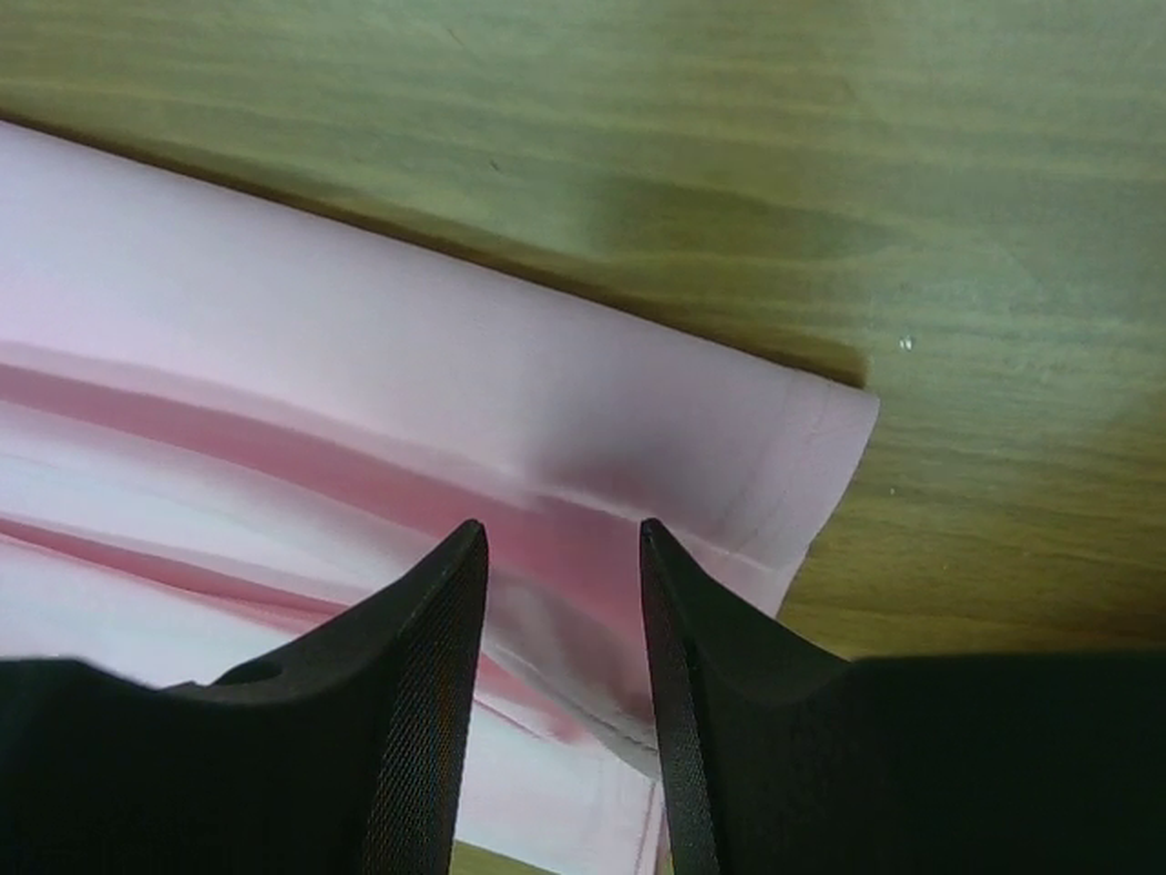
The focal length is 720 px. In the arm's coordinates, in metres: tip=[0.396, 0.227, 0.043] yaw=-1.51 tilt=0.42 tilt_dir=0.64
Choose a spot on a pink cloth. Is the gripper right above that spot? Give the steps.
Pink cloth: pixel (261, 396)
Where the gripper would land: (577, 493)
Error right in the picture ≈ -0.077 m
Error up in the picture ≈ 0.016 m
Picture right, in the arm's axes = (cos(yaw), sin(yaw)) = (cos(-1.51), sin(-1.51)) = (0.061, -0.998)
Picture up, in the arm's axes = (-sin(yaw), cos(yaw)) = (0.998, 0.061)
Move = error right × picture right + error up × picture up = -0.077 × (0.061, -0.998) + 0.016 × (0.998, 0.061) = (0.011, 0.078) m
New position = tip + move = (0.396, 0.227) + (0.011, 0.078) = (0.407, 0.305) m
Distance to move = √(0.011² + 0.078²) = 0.079 m
Lined up (within 0.02 m)? 0.079 ≥ 0.02, so no
